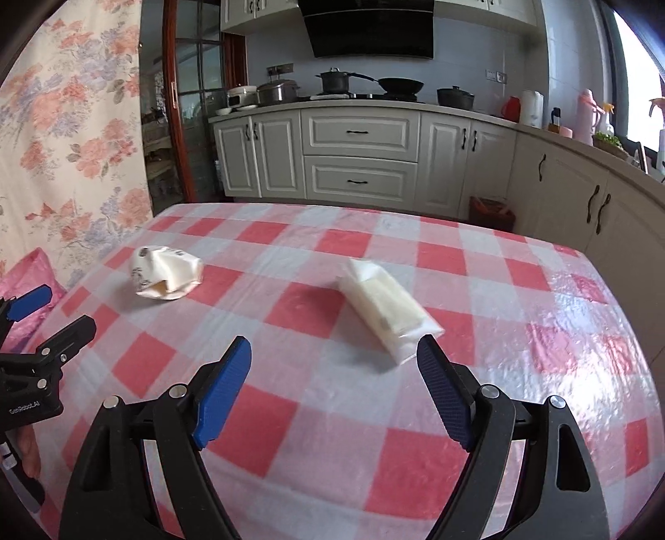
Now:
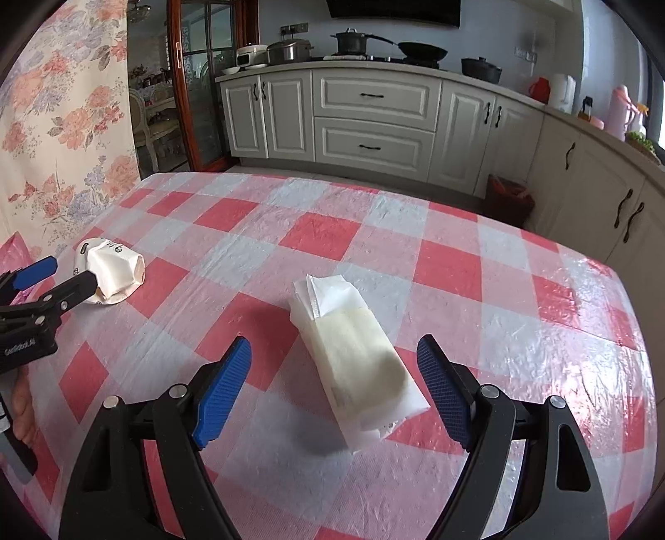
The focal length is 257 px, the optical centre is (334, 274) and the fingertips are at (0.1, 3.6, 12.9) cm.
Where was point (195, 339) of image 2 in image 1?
[262, 315]
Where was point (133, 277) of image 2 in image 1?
[194, 276]
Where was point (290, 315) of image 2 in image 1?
[339, 288]
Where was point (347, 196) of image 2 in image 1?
[357, 216]
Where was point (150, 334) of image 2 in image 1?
[219, 315]
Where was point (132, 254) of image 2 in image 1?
[192, 257]
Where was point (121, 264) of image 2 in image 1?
[183, 265]
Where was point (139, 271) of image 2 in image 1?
[198, 272]
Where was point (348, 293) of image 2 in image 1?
[378, 268]
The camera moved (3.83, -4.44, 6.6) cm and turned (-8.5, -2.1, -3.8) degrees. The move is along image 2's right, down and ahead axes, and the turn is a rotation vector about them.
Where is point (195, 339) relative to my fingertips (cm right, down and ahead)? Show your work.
Match in image 1: (262, 315)
Lens distortion: too large to triangulate
Estimated depth ≈ 14.9 cm
Right of the camera ≈ -9.2 cm
Down from the camera ≈ 4.4 cm
Offset = (right, down, depth) - fingertips = (-9.2, 4.4, 14.9) - (0.1, 3.6, 12.9) = (-9.3, 0.8, 2.0) cm
Between the fingers? no
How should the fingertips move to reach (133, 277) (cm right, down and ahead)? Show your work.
Match in image 1: (194, 276)
Lens distortion: too large to triangulate
Estimated depth ≈ 16.8 cm
Right of the camera ≈ -17.0 cm
Down from the camera ≈ 0.3 cm
Offset = (right, down, depth) - fingertips = (-17.0, 0.3, 16.8) - (0.1, 3.6, 12.9) = (-17.1, -3.3, 3.9) cm
Between the fingers? no
